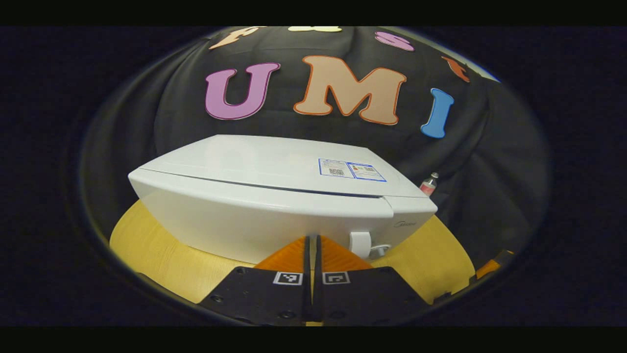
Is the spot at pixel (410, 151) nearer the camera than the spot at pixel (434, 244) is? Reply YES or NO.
NO.
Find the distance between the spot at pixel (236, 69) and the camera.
Approx. 38.1 cm.
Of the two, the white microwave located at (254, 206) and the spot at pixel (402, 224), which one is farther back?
The spot at pixel (402, 224).
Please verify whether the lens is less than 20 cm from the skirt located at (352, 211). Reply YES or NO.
Not found.
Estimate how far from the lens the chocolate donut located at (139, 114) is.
Can't see any chocolate donut.
